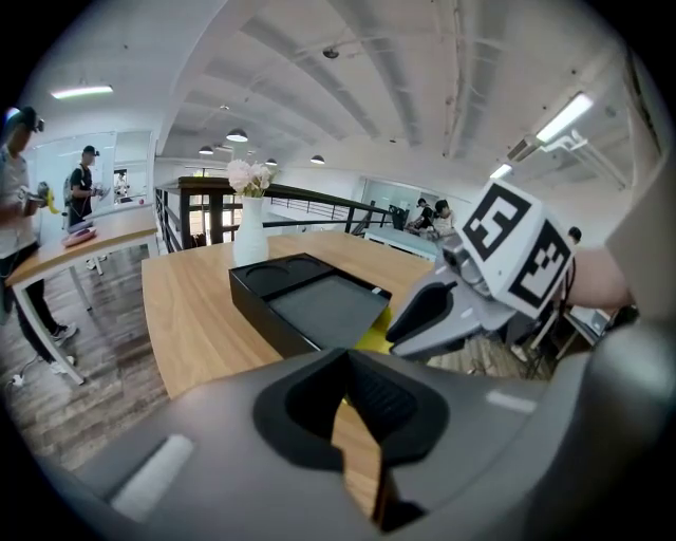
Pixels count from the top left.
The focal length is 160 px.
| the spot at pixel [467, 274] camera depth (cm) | 11.7 |
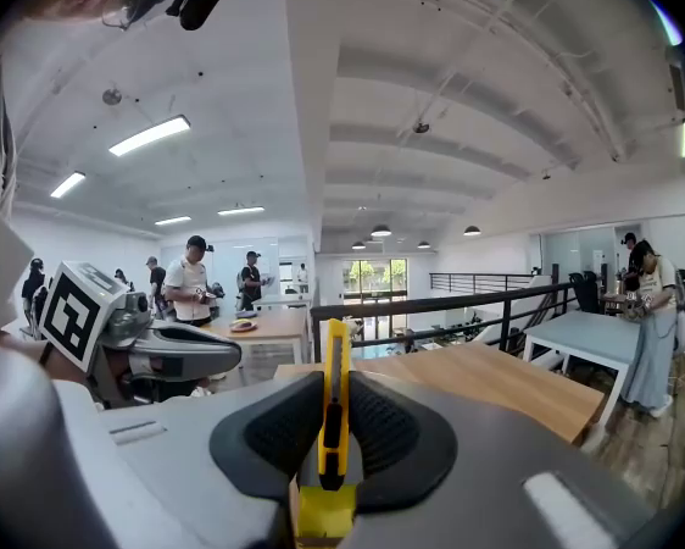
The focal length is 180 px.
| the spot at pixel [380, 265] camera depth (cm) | 676.6 |
